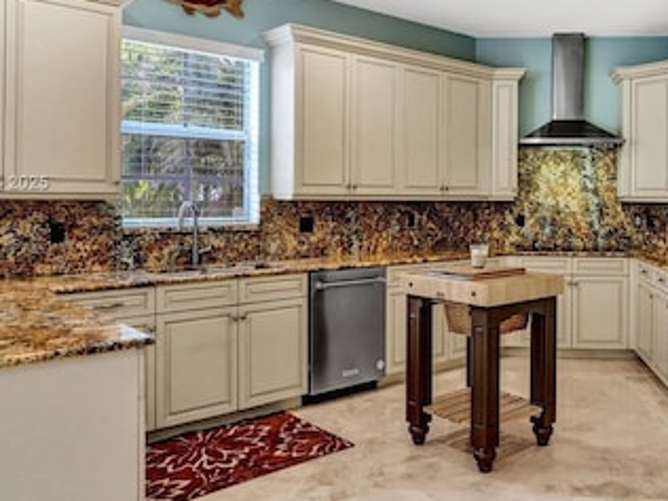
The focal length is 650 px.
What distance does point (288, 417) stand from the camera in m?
4.25

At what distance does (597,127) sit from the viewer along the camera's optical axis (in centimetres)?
524

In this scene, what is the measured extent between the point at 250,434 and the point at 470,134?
9.59ft

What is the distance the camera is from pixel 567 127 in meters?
5.20

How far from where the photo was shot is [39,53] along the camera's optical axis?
3.59m

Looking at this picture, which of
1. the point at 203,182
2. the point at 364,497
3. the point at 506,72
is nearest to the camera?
the point at 364,497

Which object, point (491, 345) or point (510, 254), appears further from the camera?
point (510, 254)

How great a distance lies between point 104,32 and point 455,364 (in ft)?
11.1

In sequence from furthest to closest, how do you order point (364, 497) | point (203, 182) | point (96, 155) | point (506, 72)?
point (506, 72)
point (203, 182)
point (96, 155)
point (364, 497)

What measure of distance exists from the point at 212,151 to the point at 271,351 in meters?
1.40

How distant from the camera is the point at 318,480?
3.31m

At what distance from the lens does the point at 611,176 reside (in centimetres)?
544

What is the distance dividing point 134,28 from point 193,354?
199cm

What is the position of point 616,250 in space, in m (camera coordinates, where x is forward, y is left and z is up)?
(5.44, -2.49, -0.01)

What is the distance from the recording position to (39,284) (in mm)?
3687

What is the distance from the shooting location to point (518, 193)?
567cm

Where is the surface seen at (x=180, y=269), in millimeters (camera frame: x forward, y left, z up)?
(4313, 906, -97)

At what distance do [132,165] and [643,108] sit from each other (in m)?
3.89

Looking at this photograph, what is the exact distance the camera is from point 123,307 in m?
3.74

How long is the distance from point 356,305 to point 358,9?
7.62 feet

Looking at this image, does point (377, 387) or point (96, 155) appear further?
point (377, 387)

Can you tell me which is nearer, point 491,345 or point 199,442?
point 491,345

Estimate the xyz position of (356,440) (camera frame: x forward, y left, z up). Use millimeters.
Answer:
(3786, -153, -1042)
